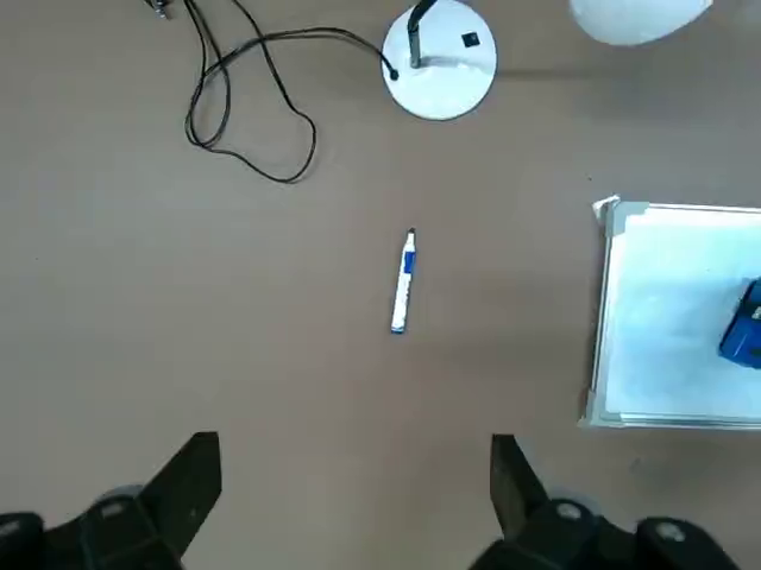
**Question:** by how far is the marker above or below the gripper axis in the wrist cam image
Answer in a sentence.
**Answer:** Moving 45 millimetres up aligns it.

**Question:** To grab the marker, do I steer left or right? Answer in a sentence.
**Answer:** I'm going with right.

